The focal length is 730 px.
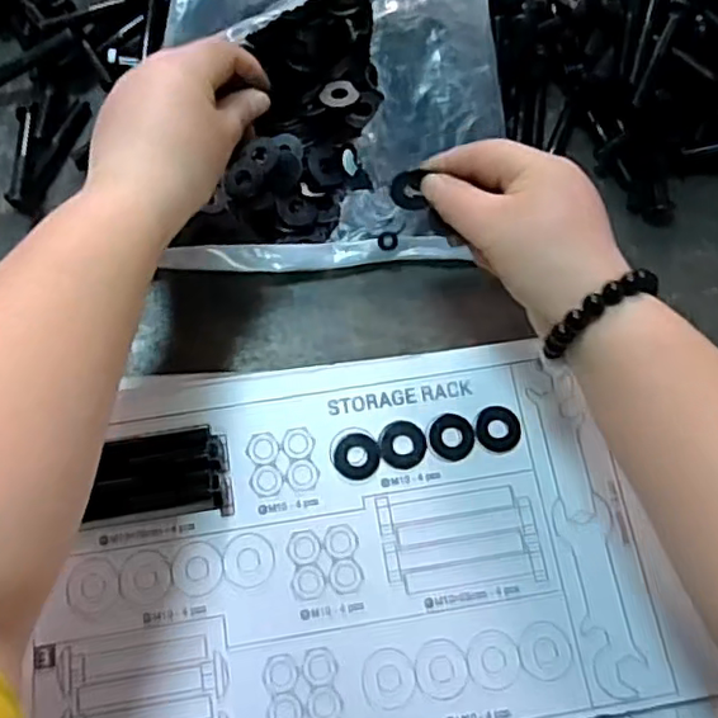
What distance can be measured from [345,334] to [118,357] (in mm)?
156

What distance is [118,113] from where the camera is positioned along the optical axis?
330mm

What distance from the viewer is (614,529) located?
37.2cm

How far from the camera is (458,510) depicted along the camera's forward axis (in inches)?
14.77

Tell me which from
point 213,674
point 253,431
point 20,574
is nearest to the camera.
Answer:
point 20,574

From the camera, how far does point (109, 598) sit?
35.8 cm

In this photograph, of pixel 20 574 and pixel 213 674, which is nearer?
pixel 20 574

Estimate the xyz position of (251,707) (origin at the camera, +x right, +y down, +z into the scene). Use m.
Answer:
(-0.050, 0.163, 0.342)

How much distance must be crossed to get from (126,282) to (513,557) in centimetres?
22.7

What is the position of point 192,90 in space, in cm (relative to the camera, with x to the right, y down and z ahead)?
(-7.6, -12.2, 33.1)

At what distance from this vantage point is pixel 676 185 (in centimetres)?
45.2

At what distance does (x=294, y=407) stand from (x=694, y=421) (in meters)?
0.20

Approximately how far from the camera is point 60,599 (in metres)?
0.36

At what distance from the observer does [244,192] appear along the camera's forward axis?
1.415ft

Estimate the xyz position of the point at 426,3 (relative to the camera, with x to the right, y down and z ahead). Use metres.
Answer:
(0.039, -0.206, 0.422)

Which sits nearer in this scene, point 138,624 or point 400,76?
point 138,624

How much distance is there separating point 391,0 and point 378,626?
0.34 metres

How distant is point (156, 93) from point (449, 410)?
21.2 centimetres

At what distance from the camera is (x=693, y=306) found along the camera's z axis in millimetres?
427

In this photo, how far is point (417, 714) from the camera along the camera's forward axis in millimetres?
341

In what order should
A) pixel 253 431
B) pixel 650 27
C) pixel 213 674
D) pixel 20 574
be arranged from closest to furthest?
1. pixel 20 574
2. pixel 213 674
3. pixel 253 431
4. pixel 650 27

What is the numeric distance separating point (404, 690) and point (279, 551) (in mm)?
89

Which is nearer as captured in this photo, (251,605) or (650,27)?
(251,605)
